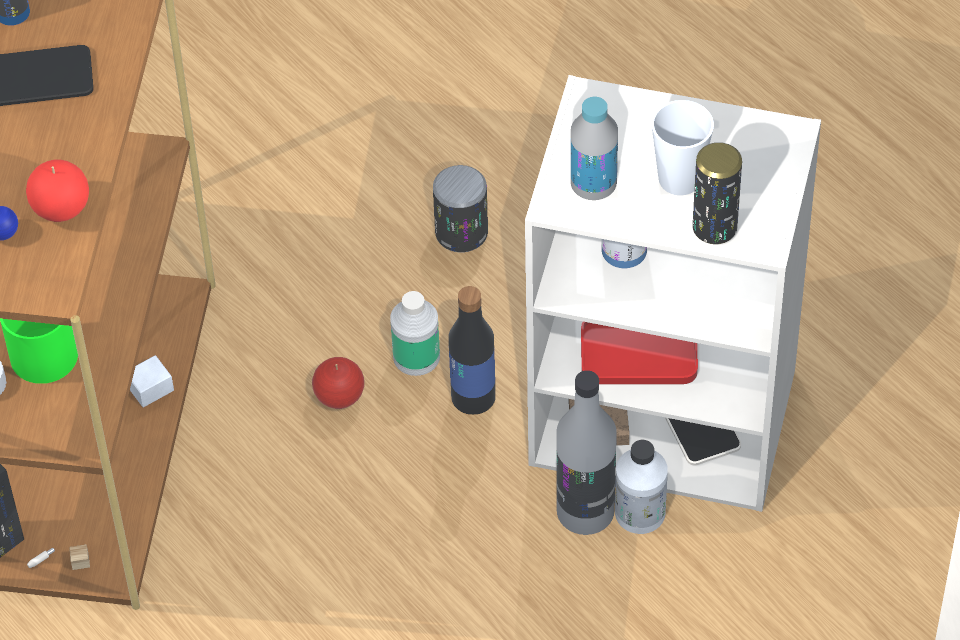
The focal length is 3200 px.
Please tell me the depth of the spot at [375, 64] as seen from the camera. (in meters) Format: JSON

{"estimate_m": 4.64}

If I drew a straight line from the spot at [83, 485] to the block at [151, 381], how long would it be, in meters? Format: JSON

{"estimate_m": 0.17}

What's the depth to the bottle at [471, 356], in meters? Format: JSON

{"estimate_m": 4.17}

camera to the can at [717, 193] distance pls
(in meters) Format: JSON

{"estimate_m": 3.69}

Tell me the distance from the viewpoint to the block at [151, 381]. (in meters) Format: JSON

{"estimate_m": 4.26}

